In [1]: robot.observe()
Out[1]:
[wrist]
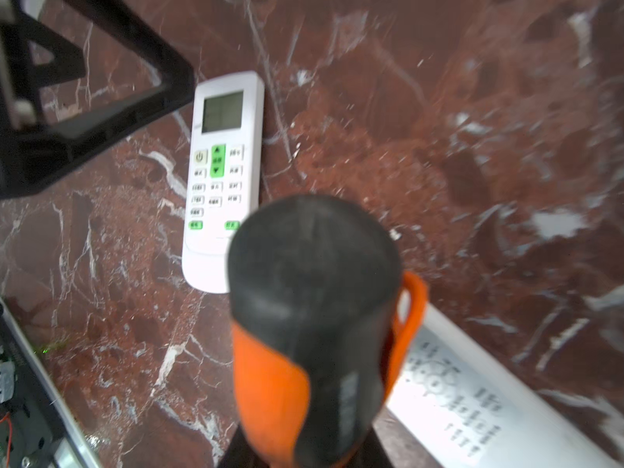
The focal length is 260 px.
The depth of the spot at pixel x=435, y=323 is 140mm.
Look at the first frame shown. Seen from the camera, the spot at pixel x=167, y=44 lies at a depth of 101mm.
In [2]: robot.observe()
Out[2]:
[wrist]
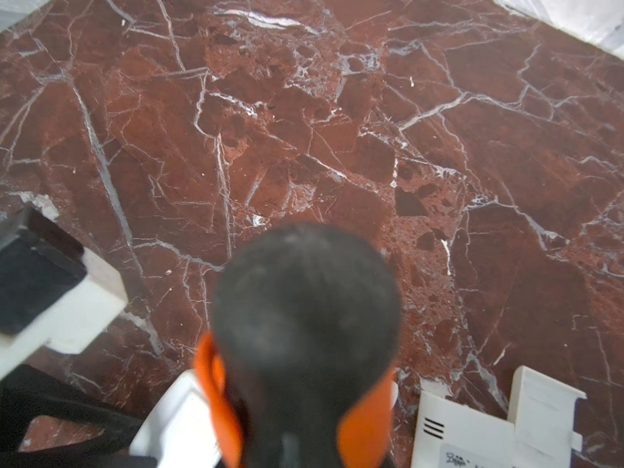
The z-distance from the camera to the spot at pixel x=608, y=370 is 190mm.
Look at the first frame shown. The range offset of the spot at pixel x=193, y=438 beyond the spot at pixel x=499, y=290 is 50mm.
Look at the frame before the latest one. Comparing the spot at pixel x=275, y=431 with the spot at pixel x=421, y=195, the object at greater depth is the spot at pixel x=421, y=195.
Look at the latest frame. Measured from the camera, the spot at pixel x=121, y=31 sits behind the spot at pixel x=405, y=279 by 80mm.
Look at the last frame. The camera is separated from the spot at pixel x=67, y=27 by 286mm.
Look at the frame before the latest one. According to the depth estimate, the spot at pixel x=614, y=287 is 129mm from the camera.
